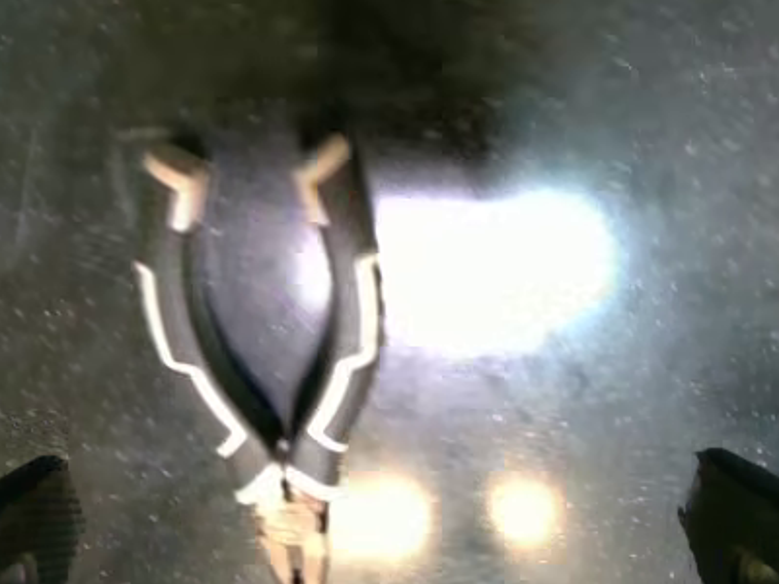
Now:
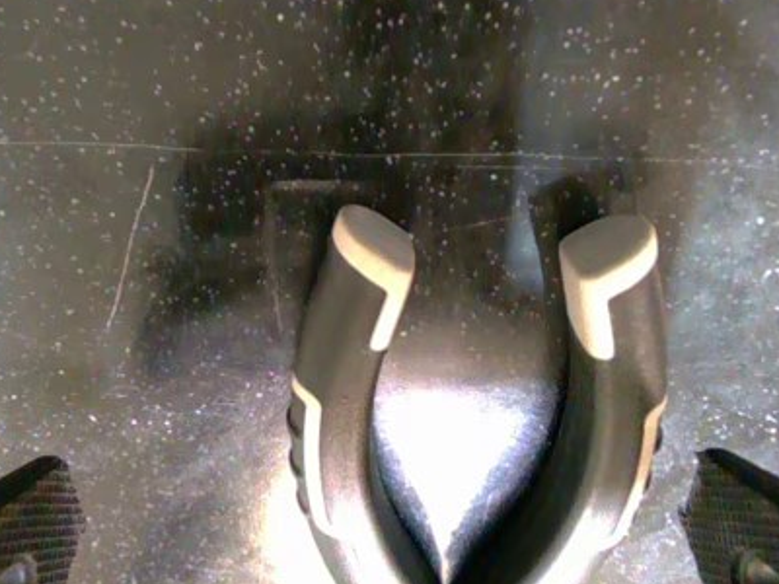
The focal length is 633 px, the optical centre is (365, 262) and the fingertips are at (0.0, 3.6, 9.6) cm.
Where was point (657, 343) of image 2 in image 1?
[358, 212]
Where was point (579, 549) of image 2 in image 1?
[341, 370]
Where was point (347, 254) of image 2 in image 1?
[154, 171]
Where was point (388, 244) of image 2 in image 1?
[180, 162]
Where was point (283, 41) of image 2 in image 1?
[106, 42]
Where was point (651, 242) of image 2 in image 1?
[343, 146]
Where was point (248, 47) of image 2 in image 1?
[85, 47]
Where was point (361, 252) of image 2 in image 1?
[163, 169]
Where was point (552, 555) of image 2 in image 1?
[327, 380]
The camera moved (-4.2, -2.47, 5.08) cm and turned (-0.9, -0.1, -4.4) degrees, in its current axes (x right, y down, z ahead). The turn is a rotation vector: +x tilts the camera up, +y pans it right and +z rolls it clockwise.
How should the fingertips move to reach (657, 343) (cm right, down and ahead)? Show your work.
Match in image 1: (358, 212)
Lens distortion: small
Corrected for the turn = (358, 212) rotated by (0.9, 0.1, 4.4) degrees = (363, 202)
Disparity in x = 363 - 657 = -294 px
Pixels from centre = 363 - 365 = -2 px
Depth = (focal length * move right - pixels from centre * move ahead) / disparity = (633 * (-4.2) - (-2) * 5.08) / (-294) = (-2658.6 - (-10.16)) / (-294) = -2648.44 / (-294) = 9.0 cm
Right of the camera = (x - centre x) * depth / focal length = (657 - 365) * 9.0 / 633 = 4.2 cm
Down from the camera = (y - centre y) * depth / focal length = (343 - 262) * 9.0 / 633 = 1.2 cm
Offset = (right, down, depth) - fingertips = (4.2, 1.2, 9.0) - (0.0, 3.6, 9.6) = (4.2, -2.4, -0.6) cm
Between the fingers? no
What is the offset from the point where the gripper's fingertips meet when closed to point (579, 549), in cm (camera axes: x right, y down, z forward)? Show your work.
Match in image 1: (341, 370)
Lens distortion: small
Corrected for the turn = (341, 370) rotated by (0.9, 0.1, 4.4) degrees = (334, 358)
Disparity in x = 334 - 579 = -245 px
Pixels from centre = 334 - 365 = -31 px
Depth = (focal length * move right - pixels from centre * move ahead) / disparity = (633 * (-4.2) - (-31) * 5.08) / (-245) = (-2658.6 - (-157.48)) / (-245) = -2501.12 / (-245) = 10.2 cm
Right of the camera = (x - centre x) * depth / focal length = (579 - 365) * 10.2 / 633 = 3.4 cm
Down from the camera = (y - centre y) * depth / focal length = (549 - 262) * 10.2 / 633 = 4.6 cm
Offset = (right, down, depth) - fingertips = (3.4, 4.6, 10.2) - (0.0, 3.6, 9.6) = (3.4, 1.0, 0.6) cm
Between the fingers? maybe
